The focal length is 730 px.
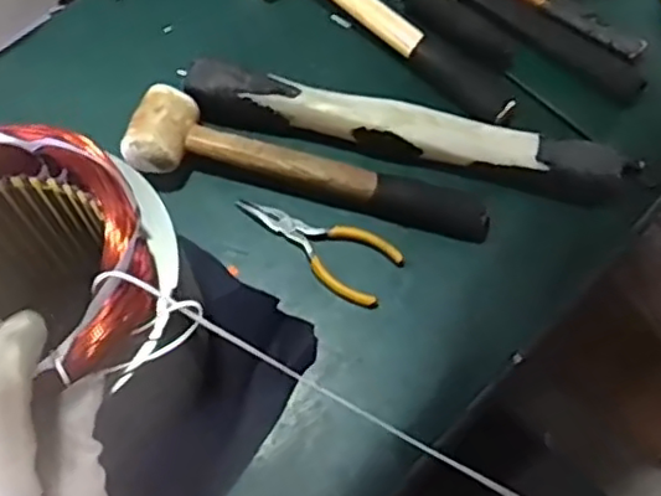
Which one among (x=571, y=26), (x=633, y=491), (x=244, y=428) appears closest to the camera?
(x=244, y=428)

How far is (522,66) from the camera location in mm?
583

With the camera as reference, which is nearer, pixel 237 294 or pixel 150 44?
pixel 237 294

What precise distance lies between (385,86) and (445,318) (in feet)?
0.64

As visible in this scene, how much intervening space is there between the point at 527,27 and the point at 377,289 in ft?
0.84

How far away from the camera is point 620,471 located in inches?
47.90

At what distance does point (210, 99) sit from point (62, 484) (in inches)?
12.89

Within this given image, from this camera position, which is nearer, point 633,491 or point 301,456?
point 301,456

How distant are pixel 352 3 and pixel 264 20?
3.11 inches

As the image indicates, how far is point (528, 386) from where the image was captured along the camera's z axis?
126.4 cm

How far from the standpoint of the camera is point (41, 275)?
1.285ft

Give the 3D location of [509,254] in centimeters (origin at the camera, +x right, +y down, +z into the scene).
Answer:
(12.5, 0.5, 51.2)

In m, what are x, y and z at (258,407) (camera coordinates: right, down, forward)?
(-0.044, 0.097, 0.447)

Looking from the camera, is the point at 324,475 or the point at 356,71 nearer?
the point at 324,475

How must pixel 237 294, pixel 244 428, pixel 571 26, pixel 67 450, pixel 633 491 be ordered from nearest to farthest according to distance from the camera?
pixel 67 450 → pixel 244 428 → pixel 237 294 → pixel 571 26 → pixel 633 491

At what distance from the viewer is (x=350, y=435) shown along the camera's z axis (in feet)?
1.51

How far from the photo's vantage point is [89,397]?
0.31 m

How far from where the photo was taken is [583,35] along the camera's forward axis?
0.59 metres

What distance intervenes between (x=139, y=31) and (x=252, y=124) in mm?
154

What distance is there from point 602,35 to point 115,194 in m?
0.43

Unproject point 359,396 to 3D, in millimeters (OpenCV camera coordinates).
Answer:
(19, 97, 479)

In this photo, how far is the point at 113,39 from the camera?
0.62 metres

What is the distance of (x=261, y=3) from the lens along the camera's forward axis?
0.63 m
